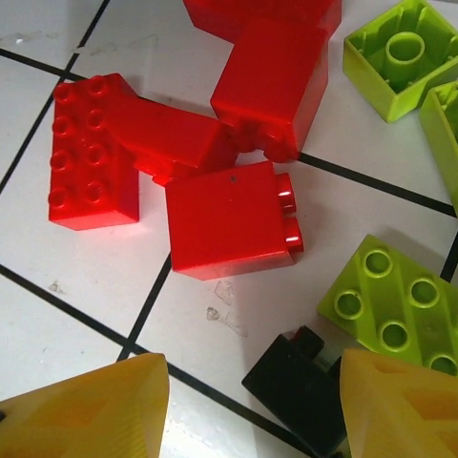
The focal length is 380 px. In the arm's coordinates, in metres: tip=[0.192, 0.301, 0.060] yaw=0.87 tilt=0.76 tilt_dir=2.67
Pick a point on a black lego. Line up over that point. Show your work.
Black lego: at (300, 382)
Going straight down, the gripper lands at: (265, 366)
Error right in the image ~ 0.010 m
Error up in the image ~ -0.004 m
Image right, in the arm's axes = (cos(yaw), sin(yaw)) = (cos(0.87), sin(0.87)) = (0.645, 0.764)
Image up, in the arm's axes = (-sin(yaw), cos(yaw)) = (-0.764, 0.645)
Move = error right * image right + error up * image up = 0.010 * (0.645, 0.764) + (-0.004) * (-0.764, 0.645) = (0.010, 0.005) m
Goal = tip + move = (0.192, 0.301) + (0.010, 0.005) = (0.202, 0.306) m
Distance to move = sqrt(0.010**2 + 0.005**2) = 0.011 m
Lined up before the move (within 0.02 m)? 0.011 < 0.02, so yes
